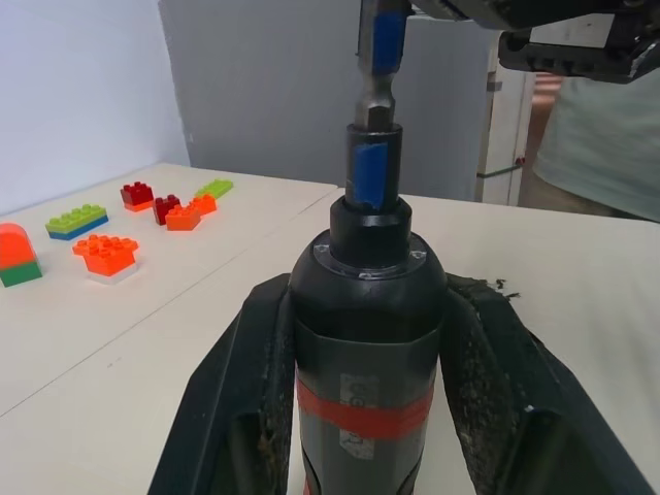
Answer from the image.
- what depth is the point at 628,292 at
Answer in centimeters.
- 32.9 cm
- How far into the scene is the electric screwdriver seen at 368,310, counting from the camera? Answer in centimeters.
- 7.4 cm
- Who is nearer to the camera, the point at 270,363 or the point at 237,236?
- The point at 270,363
